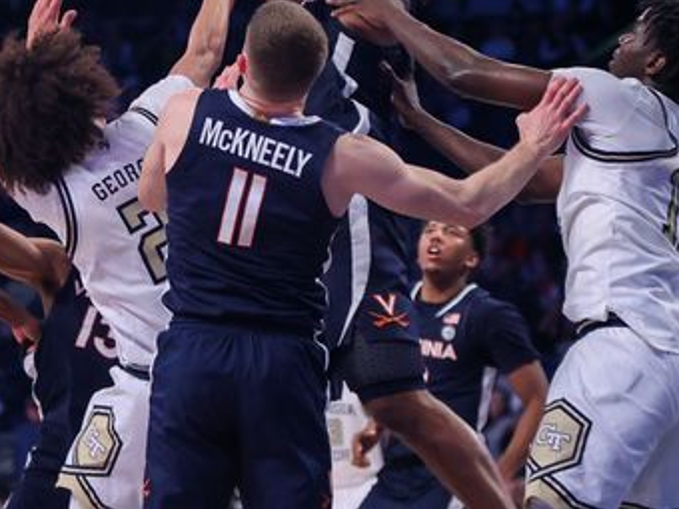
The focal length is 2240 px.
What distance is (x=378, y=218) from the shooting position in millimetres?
7778

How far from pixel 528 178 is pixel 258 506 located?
1233mm

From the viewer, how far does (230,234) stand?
6.37 m

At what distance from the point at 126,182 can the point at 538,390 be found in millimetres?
2587

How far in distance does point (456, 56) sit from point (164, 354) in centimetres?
135

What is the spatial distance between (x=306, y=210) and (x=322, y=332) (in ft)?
3.78

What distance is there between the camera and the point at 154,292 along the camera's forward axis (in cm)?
739

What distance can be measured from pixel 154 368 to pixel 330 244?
0.91 meters

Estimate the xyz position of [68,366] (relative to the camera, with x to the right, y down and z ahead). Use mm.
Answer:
(-954, 395, 7851)

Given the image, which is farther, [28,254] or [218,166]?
[28,254]

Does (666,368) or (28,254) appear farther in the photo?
(28,254)

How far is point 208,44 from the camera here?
26.5ft

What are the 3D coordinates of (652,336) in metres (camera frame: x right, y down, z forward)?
(0.94, 0.25, 6.81)

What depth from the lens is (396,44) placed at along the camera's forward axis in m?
7.75

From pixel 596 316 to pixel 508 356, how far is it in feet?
8.12

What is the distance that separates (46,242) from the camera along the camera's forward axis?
321 inches

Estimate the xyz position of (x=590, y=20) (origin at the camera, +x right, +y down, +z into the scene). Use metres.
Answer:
(2.63, -2.46, 23.81)

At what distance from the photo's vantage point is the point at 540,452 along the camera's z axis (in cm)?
677

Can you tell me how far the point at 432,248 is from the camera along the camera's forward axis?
9464mm

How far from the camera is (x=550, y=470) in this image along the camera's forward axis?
6729mm
